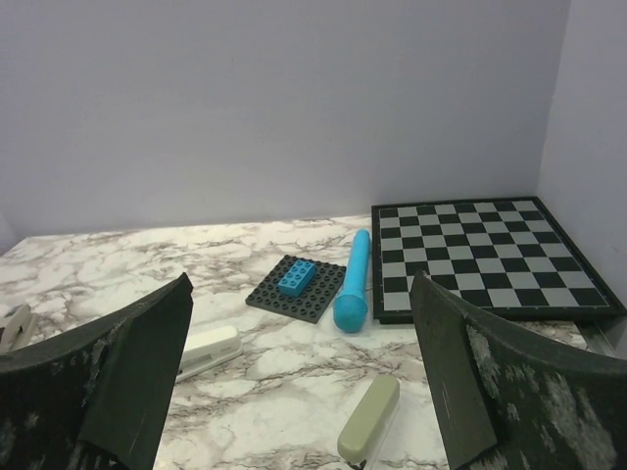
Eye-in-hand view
**Question:** Would moving the gripper 8 inches in its pointing direction leave it still before the stapler at [208, 350]?
**Answer:** Nope

**Question:** Could you work out how far sideways the hand must move to line up with the stapler at [208, 350] (inches)? Tell me briefly.
**Answer:** From here, 5.3 inches to the left.

